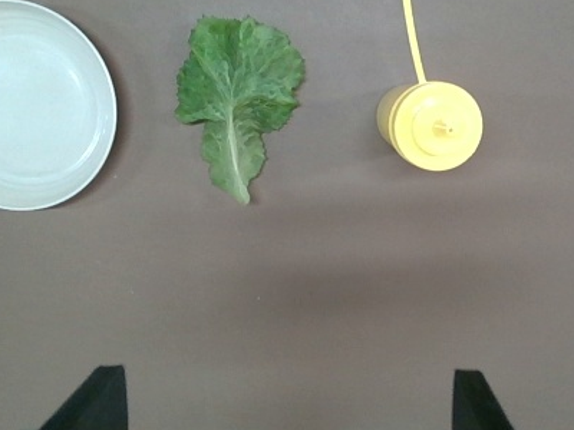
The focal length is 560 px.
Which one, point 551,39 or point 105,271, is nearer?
point 551,39

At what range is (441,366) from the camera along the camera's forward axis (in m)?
0.585

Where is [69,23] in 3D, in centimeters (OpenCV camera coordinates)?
(-19.9, -17.6, 51.6)

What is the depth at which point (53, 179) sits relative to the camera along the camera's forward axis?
565 mm

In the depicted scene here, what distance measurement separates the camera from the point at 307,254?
1.872 feet

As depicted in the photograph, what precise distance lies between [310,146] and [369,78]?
8.8 centimetres

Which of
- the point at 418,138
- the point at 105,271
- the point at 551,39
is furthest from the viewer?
the point at 105,271

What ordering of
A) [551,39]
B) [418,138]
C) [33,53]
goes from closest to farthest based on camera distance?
[418,138] < [551,39] < [33,53]

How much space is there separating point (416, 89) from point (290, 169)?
0.202 meters

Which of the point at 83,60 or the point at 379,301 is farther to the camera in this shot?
the point at 379,301

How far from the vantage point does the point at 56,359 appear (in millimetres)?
620

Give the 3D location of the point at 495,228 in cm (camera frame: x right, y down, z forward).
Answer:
(21.1, 1.4, 54.8)

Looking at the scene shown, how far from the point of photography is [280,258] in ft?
1.884

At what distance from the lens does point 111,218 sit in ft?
1.903

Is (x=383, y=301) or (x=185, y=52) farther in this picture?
(x=383, y=301)

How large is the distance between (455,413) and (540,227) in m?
0.453

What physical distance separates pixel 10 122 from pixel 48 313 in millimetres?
201

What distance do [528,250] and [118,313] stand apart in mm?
430

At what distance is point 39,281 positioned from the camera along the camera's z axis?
602 mm

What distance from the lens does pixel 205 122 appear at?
21.37 inches

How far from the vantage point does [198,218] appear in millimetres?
572

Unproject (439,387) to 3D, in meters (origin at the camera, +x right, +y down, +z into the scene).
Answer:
(0.163, 0.184, 0.591)
